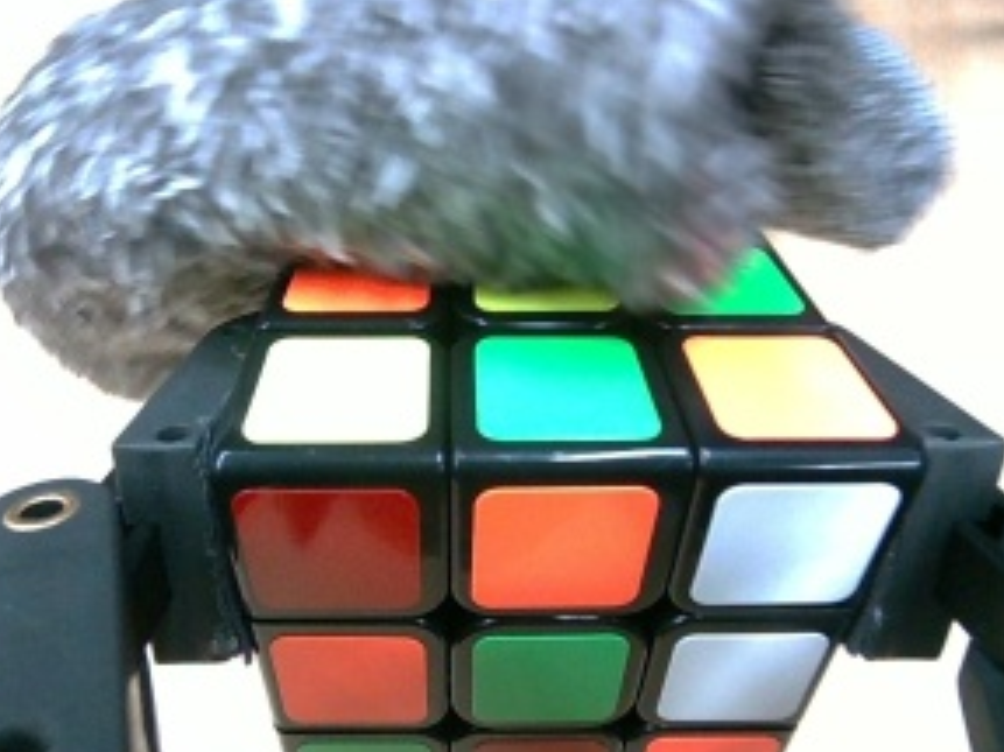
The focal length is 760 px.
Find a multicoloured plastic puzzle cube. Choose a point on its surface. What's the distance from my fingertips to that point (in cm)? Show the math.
Where the fingertips would meet: pixel (502, 348), depth ≈ 10.8 cm
Multicoloured plastic puzzle cube: pixel (540, 547), depth ≈ 7.3 cm
Forward = object depth - fingertip depth = 7.3 - 10.8 = -3.5 cm
Right of the fingertips ≈ 0.2 cm
Down from the fingertips ≈ 2.1 cm
Distance = √(forward² + right² + down²) = √((-3.5)² + 0.2² + 2.1²) = 4.1 cm
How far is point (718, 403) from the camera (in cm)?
7.4
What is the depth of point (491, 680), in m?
0.082
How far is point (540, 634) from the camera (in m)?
0.079
